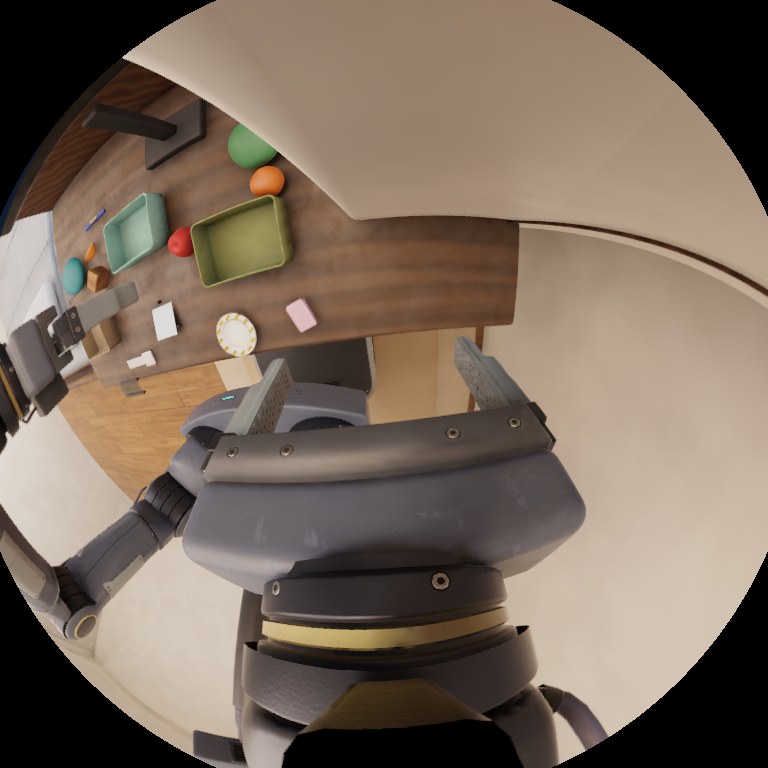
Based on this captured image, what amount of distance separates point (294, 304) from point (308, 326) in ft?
0.126

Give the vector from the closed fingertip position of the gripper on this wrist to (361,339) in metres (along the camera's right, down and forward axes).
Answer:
(-0.072, -0.144, 0.730)

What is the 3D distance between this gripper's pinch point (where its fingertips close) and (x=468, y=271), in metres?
0.256

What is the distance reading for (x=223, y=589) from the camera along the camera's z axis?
1733 millimetres

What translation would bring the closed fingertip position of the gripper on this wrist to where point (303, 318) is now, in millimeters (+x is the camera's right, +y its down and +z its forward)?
(-106, -77, 176)

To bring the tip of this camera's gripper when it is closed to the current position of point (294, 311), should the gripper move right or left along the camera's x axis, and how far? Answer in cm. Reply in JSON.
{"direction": "left", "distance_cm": 11.8}

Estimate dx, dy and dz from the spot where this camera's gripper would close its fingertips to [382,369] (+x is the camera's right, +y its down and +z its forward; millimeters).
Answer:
(1, -57, 1097)

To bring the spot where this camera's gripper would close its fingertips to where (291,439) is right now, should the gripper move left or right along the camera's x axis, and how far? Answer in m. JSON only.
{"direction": "left", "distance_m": 0.021}

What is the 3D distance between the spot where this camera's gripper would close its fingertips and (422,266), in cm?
22.5

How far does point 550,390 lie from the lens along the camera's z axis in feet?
2.272

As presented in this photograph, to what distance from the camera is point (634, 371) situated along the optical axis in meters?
0.346

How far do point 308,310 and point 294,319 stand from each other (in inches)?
0.98

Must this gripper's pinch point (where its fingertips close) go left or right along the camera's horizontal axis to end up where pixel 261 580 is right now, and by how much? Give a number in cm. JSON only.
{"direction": "left", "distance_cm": 2.2}

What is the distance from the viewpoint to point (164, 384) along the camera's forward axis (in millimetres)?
1236

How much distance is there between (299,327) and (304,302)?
3.8 centimetres

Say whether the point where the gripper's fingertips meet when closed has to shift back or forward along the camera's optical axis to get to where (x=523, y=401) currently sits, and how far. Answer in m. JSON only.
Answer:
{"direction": "back", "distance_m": 0.066}

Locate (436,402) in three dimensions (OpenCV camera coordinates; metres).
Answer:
(0.296, 0.104, 1.400)

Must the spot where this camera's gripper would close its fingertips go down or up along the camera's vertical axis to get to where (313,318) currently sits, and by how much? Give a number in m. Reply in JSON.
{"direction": "up", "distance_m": 0.078}

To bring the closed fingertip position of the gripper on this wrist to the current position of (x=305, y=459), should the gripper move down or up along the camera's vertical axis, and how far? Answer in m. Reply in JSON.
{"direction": "down", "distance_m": 0.038}

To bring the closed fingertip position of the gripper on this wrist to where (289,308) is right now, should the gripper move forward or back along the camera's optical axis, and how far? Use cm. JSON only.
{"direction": "forward", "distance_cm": 16.6}
